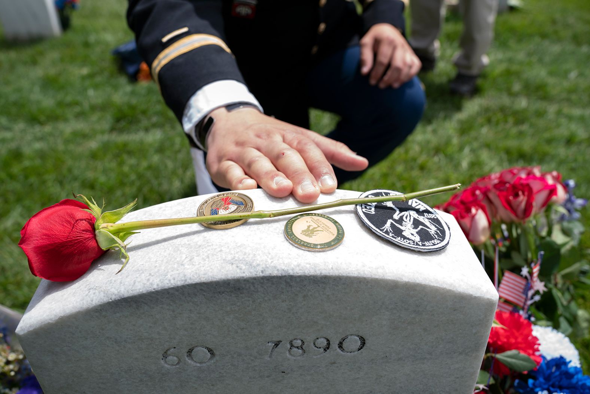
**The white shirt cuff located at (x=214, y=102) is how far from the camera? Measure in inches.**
Around 23.7 in.

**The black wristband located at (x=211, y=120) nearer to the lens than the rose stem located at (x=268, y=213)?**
no

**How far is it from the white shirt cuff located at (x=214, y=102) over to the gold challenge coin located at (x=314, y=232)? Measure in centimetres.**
Estimated: 19.9 cm.

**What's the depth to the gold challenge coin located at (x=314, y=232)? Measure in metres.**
Estimated at 0.477 m.

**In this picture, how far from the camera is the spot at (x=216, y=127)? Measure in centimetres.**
I'd say 58.3 cm.

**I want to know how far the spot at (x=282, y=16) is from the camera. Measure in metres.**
Looks like 0.844 m.

